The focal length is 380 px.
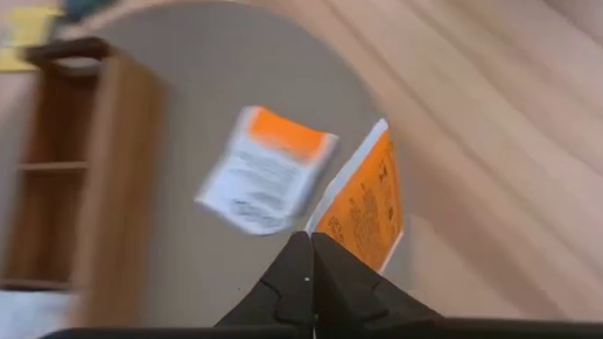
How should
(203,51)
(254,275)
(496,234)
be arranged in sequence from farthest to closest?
1. (203,51)
2. (254,275)
3. (496,234)

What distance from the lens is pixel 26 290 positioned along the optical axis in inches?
8.98

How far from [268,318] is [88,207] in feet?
0.69

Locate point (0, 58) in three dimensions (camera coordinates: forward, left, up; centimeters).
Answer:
(34.7, 29.2, 10.8)

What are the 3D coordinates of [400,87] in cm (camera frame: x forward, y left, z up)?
(25.2, -6.4, 5.3)

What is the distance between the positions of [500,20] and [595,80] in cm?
6.4

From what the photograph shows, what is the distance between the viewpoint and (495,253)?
216 mm

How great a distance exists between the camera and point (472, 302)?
212mm

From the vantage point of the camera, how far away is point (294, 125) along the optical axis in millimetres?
254

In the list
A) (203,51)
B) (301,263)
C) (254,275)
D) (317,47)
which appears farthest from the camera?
(203,51)

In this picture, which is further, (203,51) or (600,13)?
(203,51)

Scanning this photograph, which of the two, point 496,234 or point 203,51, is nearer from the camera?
point 496,234

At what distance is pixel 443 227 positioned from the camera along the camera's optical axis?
22.5 cm

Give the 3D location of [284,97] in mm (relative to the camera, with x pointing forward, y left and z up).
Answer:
(268, 13, 51)

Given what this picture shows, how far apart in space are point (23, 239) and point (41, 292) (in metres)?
0.05

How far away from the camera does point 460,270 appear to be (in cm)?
21.7

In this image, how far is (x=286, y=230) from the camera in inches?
9.54

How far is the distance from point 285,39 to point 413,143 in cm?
12.0

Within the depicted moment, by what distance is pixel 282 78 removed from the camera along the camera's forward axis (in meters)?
0.27

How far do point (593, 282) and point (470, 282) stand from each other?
0.06m

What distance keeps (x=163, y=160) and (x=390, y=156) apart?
7.35 inches

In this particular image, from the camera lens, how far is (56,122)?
0.897 ft
